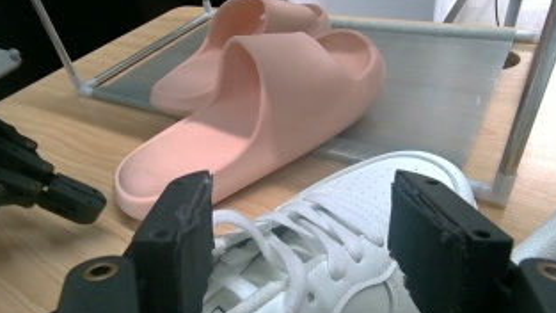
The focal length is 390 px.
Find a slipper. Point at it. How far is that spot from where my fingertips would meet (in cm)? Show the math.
Where the fingertips would meet: pixel (299, 199), depth ≈ 11.2 cm
Slipper: pixel (299, 84), depth ≈ 28.6 cm
Ahead = object depth - fingertip depth = 28.6 - 11.2 = 17.4 cm
Right of the fingertips ≈ 1.4 cm
Down from the fingertips ≈ -7.5 cm
Straight-line distance = √(ahead² + right² + down²) = √(17.4² + 1.4² + (-7.5)²) = 19.0 cm
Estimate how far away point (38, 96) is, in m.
0.51
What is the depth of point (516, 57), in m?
0.39
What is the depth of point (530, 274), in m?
0.06
